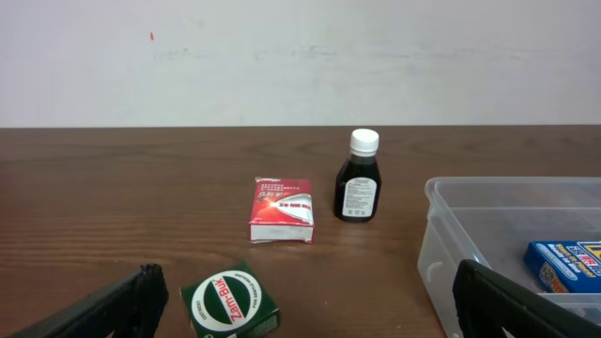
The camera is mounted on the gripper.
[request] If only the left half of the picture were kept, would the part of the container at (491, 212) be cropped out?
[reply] yes
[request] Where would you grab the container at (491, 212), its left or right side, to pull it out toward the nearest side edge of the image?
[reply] right
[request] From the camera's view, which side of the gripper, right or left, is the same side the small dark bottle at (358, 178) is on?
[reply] right
